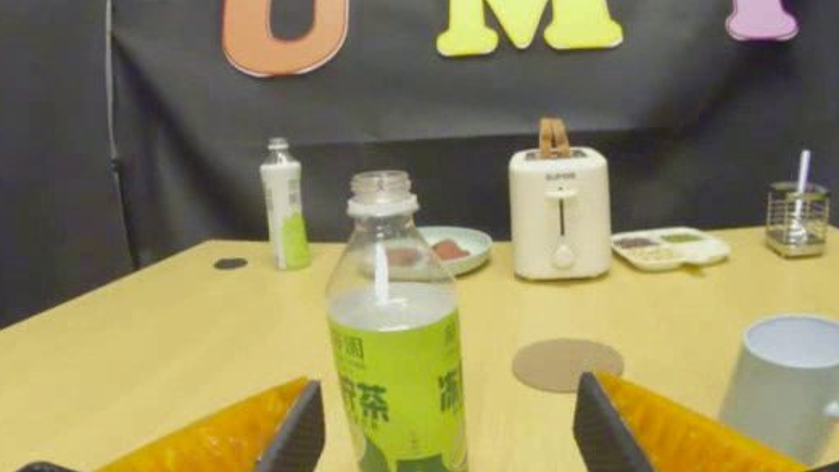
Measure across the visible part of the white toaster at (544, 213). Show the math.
Physical size ~ 12.1 cm
Endpoints: (510, 215), (608, 211)
Size in the image = sqrt((608 - 510)**2 + (215 - 211)**2) = 98 px
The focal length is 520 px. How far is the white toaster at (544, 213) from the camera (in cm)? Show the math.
Depth = focal length * physical size / size in the image = 520 * 12.1 / 98 = 64.2 cm
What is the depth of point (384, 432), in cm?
20.2
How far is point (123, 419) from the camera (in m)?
0.287
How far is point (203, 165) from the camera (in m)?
0.949
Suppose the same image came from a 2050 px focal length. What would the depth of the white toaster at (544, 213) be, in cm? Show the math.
Depth = focal length * physical size / size in the image = 2050 * 12.1 / 98 = 253.1 cm
